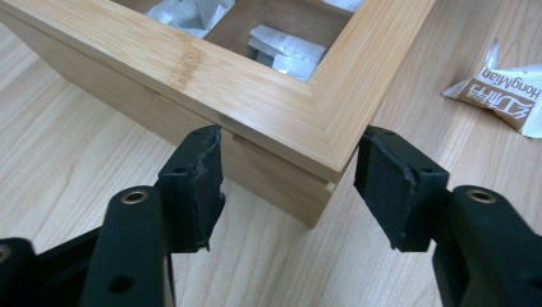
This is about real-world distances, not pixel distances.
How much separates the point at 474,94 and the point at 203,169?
184 mm

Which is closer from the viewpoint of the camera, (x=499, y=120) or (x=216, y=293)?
(x=216, y=293)

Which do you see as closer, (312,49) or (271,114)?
(271,114)

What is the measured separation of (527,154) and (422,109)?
67 millimetres

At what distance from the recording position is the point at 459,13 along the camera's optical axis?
0.744 feet

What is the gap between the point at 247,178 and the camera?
5.90 inches

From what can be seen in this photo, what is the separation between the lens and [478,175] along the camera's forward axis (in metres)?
0.170

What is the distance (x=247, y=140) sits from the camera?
0.099 metres

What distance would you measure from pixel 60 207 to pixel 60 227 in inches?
0.50

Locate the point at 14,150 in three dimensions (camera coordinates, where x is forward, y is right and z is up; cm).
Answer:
(19.7, -18.3, 0.3)

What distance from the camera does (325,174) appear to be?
0.082 metres

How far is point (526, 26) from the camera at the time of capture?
0.217 m

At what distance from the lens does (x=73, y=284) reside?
6.0 centimetres

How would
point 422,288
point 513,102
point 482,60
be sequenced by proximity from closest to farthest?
point 422,288 < point 513,102 < point 482,60

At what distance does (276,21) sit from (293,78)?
79 millimetres

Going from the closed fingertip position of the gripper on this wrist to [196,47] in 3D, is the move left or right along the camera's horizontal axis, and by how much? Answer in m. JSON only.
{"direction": "left", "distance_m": 0.037}

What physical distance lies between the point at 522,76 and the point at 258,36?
0.160m

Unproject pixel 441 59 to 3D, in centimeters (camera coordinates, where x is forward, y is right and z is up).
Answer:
(20.8, 12.9, 7.1)

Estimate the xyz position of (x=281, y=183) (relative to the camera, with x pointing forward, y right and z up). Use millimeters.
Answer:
(115, 4, -12)

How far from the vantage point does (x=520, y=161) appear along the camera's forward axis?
0.172 m

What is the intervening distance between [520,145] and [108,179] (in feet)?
0.884

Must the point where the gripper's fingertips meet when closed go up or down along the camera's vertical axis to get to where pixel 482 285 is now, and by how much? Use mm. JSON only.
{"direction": "down", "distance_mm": 22}

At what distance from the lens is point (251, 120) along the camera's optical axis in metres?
0.085

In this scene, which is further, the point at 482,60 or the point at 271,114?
the point at 482,60

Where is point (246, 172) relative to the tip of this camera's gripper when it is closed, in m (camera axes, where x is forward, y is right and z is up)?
(0.026, -0.022, -0.007)

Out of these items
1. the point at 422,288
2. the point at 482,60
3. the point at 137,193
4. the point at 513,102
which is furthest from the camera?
the point at 482,60

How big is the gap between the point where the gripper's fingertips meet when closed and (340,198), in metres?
0.070
